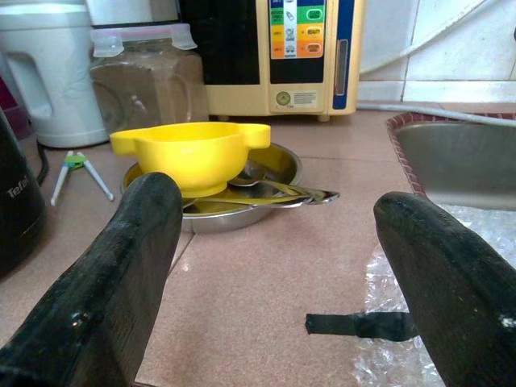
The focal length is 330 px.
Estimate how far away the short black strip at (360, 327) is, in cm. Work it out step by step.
Physical size: about 1.4 cm
Edge pixels: (360, 337), (361, 312)
Size in pixels = sqrt((361 - 360)^2 + (337 - 312)^2) = 25 px
Depth = focal length * physical size / size in pixels = 330 * 1.4 / 25 = 18.5 cm
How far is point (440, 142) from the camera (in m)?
0.515
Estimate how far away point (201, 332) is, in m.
0.185
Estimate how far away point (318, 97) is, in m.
0.443
